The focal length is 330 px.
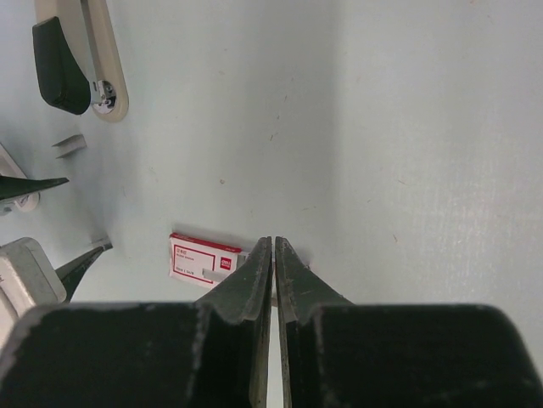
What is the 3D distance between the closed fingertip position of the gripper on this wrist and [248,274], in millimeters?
51

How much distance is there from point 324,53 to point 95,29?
0.198 metres

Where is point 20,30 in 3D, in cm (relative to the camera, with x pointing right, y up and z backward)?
(-24.7, 17.0, -31.9)

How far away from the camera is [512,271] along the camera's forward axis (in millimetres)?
220

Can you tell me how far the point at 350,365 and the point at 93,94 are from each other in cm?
30.0

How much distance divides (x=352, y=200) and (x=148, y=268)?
0.206 meters

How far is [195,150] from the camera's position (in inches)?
11.05

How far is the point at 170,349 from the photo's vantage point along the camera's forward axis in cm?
3.1

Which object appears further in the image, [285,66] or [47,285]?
[285,66]

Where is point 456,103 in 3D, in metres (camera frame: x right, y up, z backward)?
(0.117, 0.066, -0.212)

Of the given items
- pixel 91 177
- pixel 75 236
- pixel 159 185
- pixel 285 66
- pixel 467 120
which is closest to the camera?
pixel 467 120

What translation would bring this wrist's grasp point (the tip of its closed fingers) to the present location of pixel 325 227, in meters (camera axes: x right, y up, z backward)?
(0.040, 0.001, -0.107)

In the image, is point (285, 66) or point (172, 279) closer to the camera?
point (285, 66)

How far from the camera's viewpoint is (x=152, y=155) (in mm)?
296

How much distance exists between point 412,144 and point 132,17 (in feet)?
0.818

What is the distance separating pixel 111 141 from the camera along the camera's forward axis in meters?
0.308

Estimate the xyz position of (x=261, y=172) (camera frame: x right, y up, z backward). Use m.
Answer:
(-0.011, 0.027, -0.265)

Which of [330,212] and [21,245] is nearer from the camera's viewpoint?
[21,245]

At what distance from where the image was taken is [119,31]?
0.284 meters

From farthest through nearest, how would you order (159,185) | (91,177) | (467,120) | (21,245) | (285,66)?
(91,177), (159,185), (285,66), (467,120), (21,245)

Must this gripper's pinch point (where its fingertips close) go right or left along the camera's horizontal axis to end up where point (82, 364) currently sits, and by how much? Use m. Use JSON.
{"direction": "left", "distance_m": 0.017}

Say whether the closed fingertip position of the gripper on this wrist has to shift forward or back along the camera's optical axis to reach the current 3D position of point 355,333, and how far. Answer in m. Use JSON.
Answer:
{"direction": "back", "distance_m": 0.117}

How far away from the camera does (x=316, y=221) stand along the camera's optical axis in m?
0.257

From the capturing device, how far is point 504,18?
196mm

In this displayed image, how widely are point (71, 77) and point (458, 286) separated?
0.321 m

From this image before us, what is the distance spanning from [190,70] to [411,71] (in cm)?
16.9

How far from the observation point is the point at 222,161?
0.899 ft
